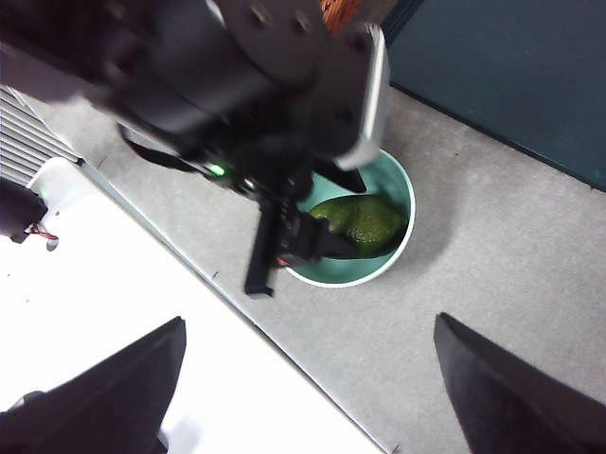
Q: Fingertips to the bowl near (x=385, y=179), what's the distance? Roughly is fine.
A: 25 cm
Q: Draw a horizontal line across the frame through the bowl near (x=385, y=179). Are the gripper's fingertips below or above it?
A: below
